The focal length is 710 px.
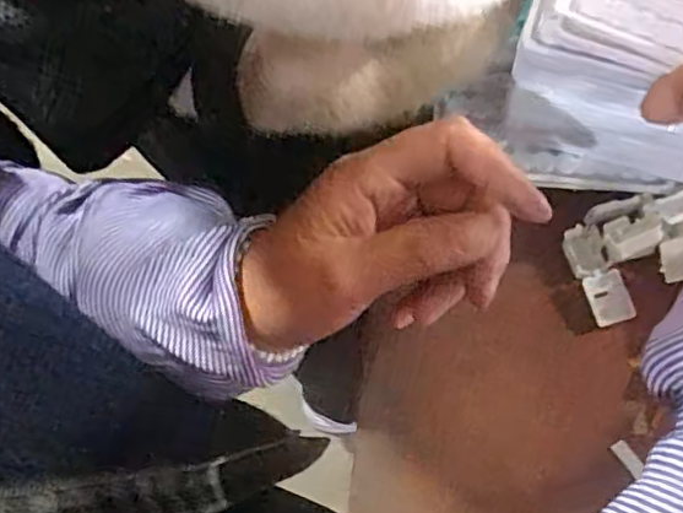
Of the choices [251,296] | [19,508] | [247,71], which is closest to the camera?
[19,508]

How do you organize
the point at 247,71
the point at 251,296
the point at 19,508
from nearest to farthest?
the point at 19,508
the point at 251,296
the point at 247,71

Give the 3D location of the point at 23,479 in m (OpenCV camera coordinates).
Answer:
(-0.114, 0.082, 0.264)

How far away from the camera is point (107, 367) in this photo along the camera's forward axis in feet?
1.025

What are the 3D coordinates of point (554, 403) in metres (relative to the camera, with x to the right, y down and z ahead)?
(0.109, 0.074, 0.344)

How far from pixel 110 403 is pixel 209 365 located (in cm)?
4.5

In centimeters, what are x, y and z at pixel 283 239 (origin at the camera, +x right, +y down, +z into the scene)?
(-2.2, -0.5, 29.7)

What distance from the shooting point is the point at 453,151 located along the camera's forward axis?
0.928ft

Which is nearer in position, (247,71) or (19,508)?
(19,508)

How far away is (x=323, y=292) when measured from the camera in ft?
0.949

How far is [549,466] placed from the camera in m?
0.326

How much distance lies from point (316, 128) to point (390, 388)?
13.5cm

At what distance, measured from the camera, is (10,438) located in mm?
264

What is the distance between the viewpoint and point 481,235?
0.285 meters

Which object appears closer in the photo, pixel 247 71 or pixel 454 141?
pixel 454 141

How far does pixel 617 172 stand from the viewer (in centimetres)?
37.8

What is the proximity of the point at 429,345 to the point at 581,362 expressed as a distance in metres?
0.080

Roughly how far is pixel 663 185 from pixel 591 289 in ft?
0.225

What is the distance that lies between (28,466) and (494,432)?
0.206 m

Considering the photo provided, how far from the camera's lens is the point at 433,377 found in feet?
1.191

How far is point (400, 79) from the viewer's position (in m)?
0.360

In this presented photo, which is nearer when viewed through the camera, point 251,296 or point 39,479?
point 39,479

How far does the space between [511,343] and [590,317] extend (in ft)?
0.140
